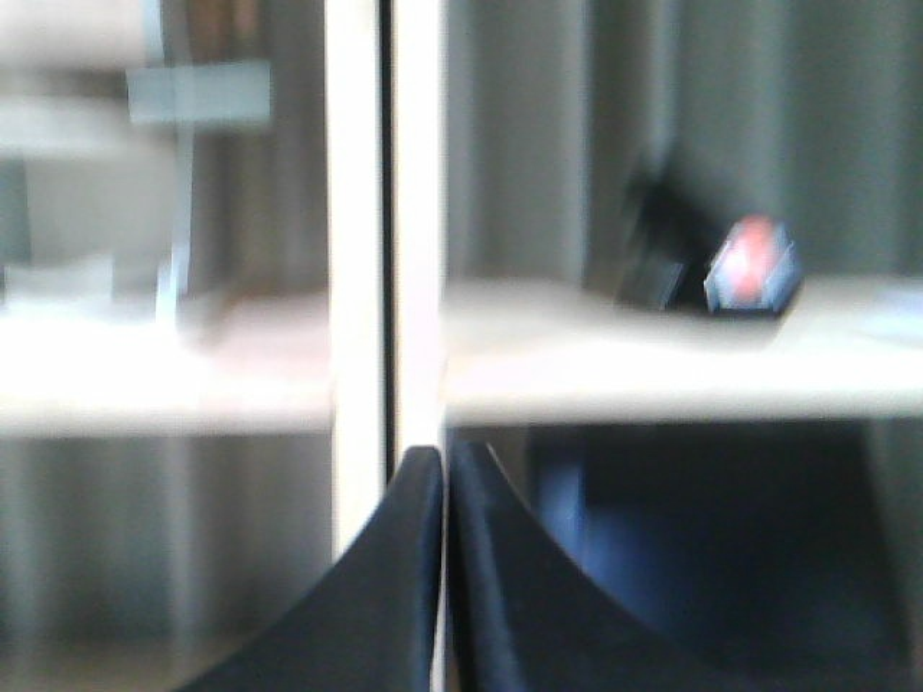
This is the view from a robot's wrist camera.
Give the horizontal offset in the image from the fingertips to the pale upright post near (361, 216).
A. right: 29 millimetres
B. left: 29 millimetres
B. left: 29 millimetres
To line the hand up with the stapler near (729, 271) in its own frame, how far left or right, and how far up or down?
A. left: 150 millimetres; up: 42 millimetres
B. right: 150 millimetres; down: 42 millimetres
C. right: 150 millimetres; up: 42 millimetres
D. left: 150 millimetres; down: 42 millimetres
B. right: 150 millimetres; down: 42 millimetres
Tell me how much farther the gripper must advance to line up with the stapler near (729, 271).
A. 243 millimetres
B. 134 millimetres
A. 243 millimetres
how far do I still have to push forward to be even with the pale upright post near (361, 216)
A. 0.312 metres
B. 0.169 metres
B. 0.169 metres
